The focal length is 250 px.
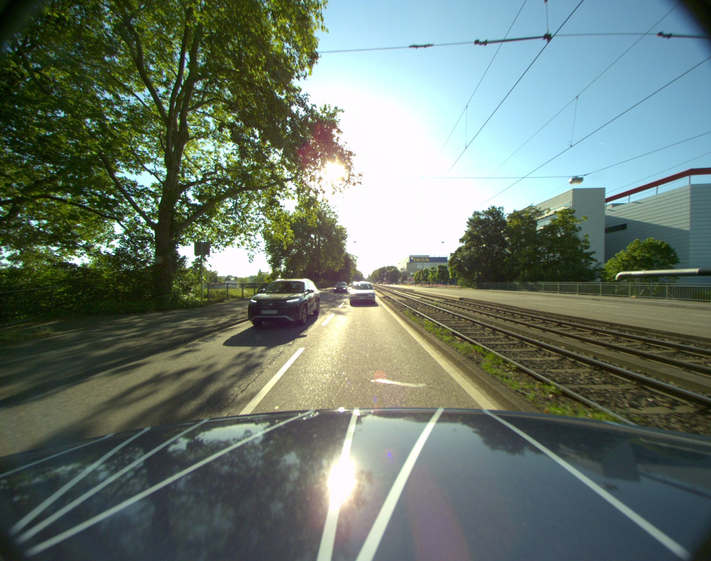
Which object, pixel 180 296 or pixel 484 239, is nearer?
pixel 180 296

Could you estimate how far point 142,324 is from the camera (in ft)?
28.7

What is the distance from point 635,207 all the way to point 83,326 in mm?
98028

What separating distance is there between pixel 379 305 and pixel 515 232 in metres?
38.7

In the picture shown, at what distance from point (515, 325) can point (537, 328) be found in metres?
0.80

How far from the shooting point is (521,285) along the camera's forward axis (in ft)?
117

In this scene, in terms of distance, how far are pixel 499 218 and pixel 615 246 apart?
4915 cm

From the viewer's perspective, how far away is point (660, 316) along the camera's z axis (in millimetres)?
12253

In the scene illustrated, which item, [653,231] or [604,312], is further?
[653,231]

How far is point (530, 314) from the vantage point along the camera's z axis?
11871 mm

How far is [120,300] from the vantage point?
12039 mm

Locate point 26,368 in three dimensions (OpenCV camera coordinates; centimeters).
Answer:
(-603, 155, 456)

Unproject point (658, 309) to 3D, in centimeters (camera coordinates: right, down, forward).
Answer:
(1847, 163, 1531)

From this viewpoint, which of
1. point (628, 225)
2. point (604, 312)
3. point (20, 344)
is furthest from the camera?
point (628, 225)

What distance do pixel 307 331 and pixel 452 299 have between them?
652 inches

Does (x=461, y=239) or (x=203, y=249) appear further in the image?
(x=461, y=239)

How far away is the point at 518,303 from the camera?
18.8 meters

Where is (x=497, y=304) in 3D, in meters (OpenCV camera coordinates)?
(10.02, 1.53, 17.81)

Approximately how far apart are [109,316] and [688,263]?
295ft

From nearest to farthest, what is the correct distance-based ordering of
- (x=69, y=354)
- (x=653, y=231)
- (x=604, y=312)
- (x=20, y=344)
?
(x=69, y=354)
(x=20, y=344)
(x=604, y=312)
(x=653, y=231)

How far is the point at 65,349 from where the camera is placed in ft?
18.5

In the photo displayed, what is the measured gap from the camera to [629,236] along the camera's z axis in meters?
64.3

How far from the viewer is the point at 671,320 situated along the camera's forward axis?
37.1 feet
